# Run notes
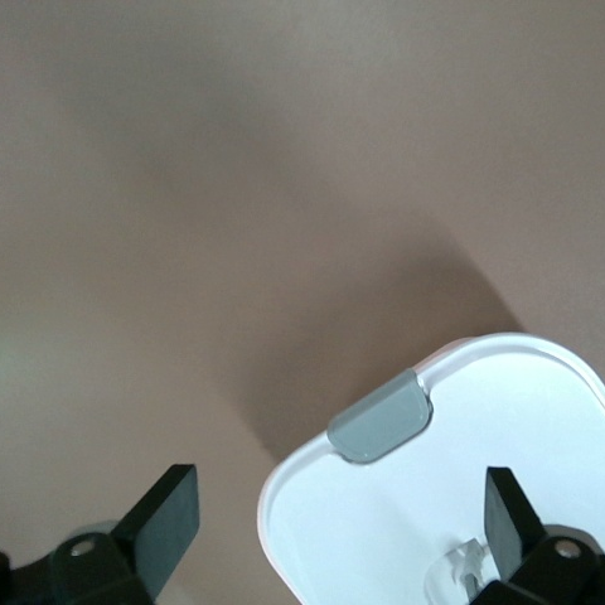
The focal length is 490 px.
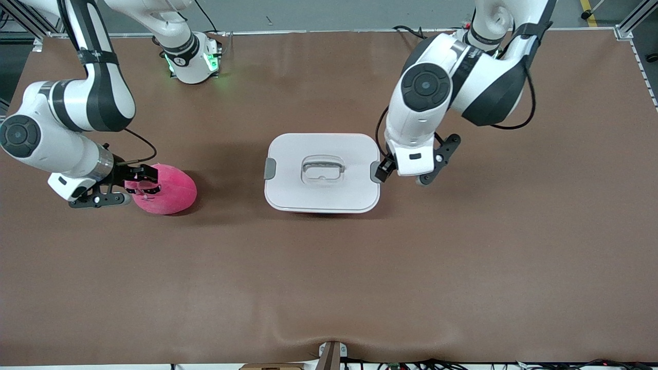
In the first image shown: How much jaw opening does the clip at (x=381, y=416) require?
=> 3.6 centimetres
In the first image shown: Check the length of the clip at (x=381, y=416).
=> 6.3 centimetres
